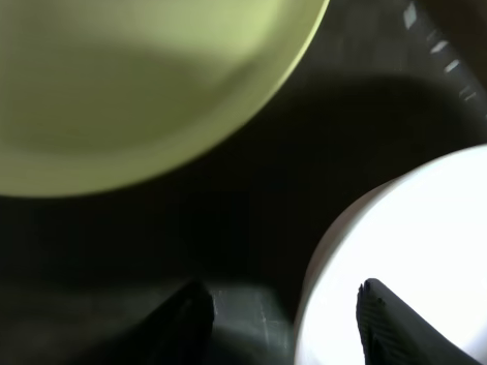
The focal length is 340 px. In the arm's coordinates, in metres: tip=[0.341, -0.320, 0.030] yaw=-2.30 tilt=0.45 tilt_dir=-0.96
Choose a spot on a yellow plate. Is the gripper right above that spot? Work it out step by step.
Yellow plate: at (105, 81)
Going straight down, the gripper lands at: (267, 266)
Offset right in the image ≈ -0.057 m
Offset up in the image ≈ 0.067 m
Image right, in the arm's axes = (cos(yaw), sin(yaw)) = (cos(-2.30), sin(-2.30)) = (-0.666, -0.746)
Image up, in the arm's axes = (-sin(yaw), cos(yaw)) = (0.746, -0.666)
Move = offset right × image right + offset up × image up = -0.057 × (-0.666, -0.746) + 0.067 × (0.746, -0.666) = (0.088, -0.002) m
Target = tip + move = (0.341, -0.320) + (0.088, -0.002) = (0.429, -0.322) m
Distance to move = √(0.088² + (-0.002)²) = 0.088 m
Lined up (within 0.02 m)? 0.088 ≥ 0.02, so no
